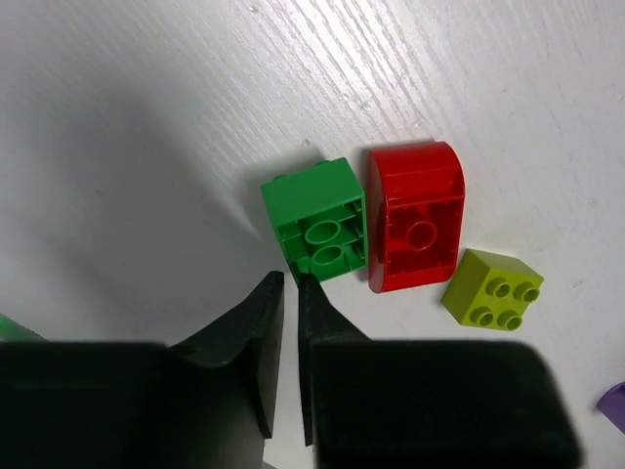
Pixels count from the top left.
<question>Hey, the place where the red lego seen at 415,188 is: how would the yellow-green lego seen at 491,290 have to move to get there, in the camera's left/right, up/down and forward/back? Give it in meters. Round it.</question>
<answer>Left by 0.04 m, up by 0.04 m, back by 0.03 m.</answer>
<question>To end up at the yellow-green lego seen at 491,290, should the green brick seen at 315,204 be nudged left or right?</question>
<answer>Right.</answer>
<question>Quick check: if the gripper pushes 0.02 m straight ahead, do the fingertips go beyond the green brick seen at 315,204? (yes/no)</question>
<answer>Yes.</answer>
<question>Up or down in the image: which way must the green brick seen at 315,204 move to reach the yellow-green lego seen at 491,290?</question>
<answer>Down.</answer>
